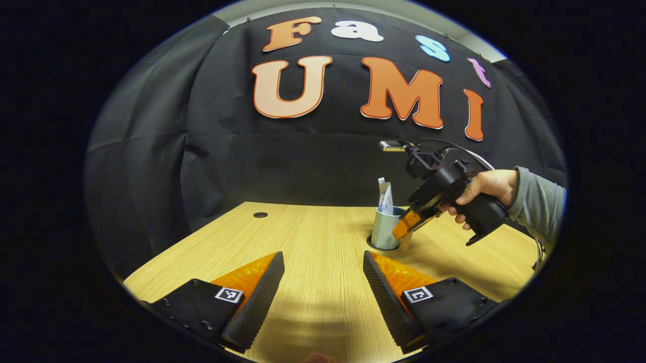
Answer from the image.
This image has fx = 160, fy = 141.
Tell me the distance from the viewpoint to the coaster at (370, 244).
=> 39.9 centimeters
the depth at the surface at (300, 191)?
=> 63.6 centimeters
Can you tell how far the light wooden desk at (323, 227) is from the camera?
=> 50.1 centimeters
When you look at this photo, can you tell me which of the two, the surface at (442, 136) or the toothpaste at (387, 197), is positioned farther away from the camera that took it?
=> the surface at (442, 136)
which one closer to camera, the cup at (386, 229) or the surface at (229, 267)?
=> the surface at (229, 267)
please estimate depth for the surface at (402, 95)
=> 47.3 centimeters
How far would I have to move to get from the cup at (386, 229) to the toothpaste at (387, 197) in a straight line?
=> 8.7 centimeters
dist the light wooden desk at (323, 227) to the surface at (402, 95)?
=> 62.3 centimeters
